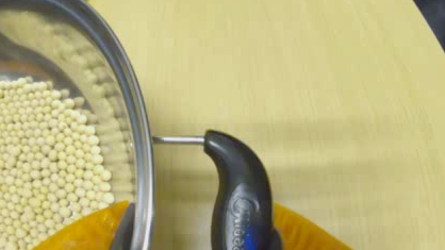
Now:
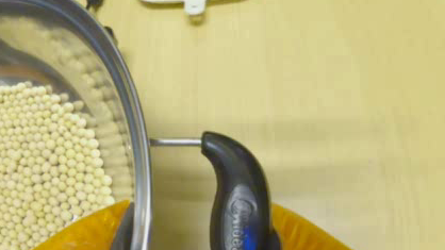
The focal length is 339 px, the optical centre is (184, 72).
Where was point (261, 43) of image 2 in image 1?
hidden
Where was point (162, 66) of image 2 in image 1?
out of view
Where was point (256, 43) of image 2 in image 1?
hidden
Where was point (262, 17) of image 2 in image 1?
hidden
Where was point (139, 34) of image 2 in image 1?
out of view
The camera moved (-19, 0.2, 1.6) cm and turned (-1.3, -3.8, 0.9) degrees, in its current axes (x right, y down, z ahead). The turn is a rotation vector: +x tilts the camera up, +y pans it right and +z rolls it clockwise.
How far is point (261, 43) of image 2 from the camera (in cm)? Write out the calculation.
Same point in image 1: hidden, so can't triangulate
Depth by eye ≈ 35.5 cm
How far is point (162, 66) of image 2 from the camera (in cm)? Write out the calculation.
Same point in image 1: out of view, so can't triangulate
Depth by eye ≈ 35.6 cm
